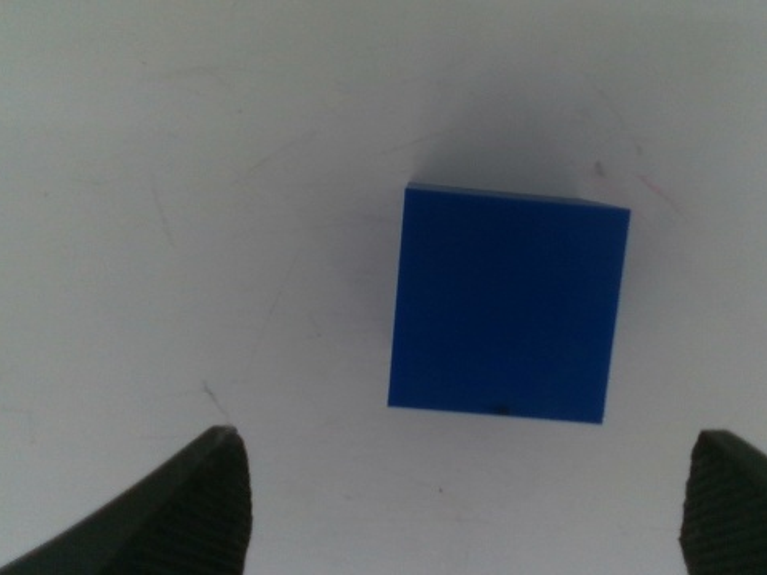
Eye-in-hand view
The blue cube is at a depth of 0.17 m.
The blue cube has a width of 0.05 m.
